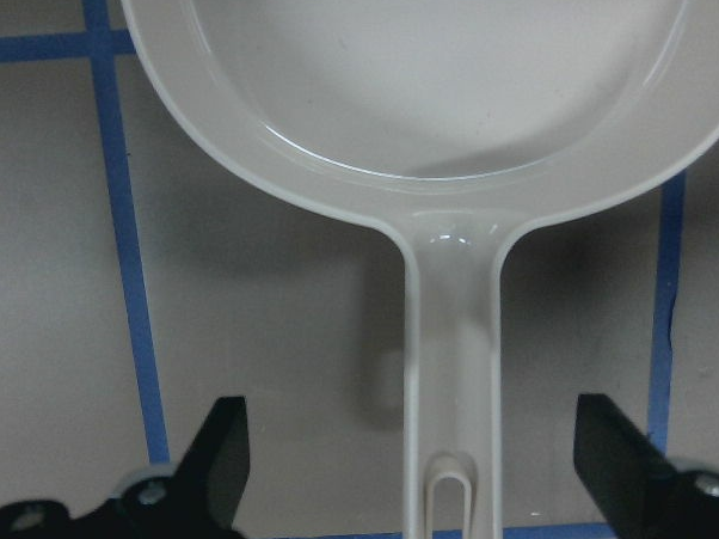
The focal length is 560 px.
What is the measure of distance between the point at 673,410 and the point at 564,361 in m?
0.059

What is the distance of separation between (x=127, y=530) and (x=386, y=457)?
0.627 feet

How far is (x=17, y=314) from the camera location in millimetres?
256

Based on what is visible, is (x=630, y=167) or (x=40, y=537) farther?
(x=630, y=167)

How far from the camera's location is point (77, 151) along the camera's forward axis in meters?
0.240

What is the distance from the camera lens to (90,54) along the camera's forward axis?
0.231 metres

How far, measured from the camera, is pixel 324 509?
0.901ft

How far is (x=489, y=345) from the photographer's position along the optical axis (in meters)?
0.189

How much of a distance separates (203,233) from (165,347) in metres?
0.057

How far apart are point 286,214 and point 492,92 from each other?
0.100m

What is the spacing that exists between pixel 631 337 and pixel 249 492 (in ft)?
0.641

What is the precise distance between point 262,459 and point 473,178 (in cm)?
16.4

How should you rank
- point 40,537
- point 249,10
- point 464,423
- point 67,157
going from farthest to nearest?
point 67,157 > point 249,10 > point 464,423 > point 40,537

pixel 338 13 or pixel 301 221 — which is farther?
pixel 301 221

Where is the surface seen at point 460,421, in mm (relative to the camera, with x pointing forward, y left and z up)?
(187, -34, -51)

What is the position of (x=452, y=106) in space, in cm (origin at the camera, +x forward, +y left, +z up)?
(22.9, -3.8, 6.7)

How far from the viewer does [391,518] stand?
275 millimetres

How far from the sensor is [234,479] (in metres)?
0.131

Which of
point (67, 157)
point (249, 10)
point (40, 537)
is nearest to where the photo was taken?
point (40, 537)

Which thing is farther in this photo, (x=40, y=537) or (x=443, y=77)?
(x=443, y=77)

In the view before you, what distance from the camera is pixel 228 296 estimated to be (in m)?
0.253

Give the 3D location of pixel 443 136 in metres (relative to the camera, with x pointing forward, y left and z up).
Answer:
(0.232, -0.035, 0.055)

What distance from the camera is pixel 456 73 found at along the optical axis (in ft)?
0.741
